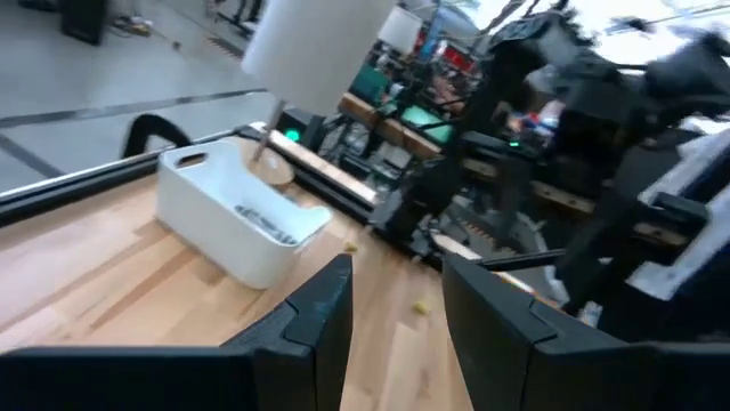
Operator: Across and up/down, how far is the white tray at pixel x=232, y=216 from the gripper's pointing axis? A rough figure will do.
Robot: Go 0.16 metres to the left and 0.09 metres down.
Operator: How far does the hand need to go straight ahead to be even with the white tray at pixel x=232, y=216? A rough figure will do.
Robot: Around 0.28 metres forward.
